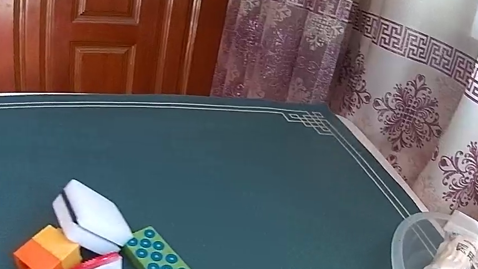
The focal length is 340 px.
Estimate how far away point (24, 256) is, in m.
0.21
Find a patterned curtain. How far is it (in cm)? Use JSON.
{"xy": [448, 100], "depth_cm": 44.4}
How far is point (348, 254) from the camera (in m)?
0.31
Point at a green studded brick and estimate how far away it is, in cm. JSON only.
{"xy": [160, 263], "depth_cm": 25.3}
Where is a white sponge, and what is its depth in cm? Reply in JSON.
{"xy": [90, 215], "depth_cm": 23.4}
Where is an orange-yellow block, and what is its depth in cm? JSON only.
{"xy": [46, 253], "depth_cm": 21.8}
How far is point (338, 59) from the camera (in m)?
0.56
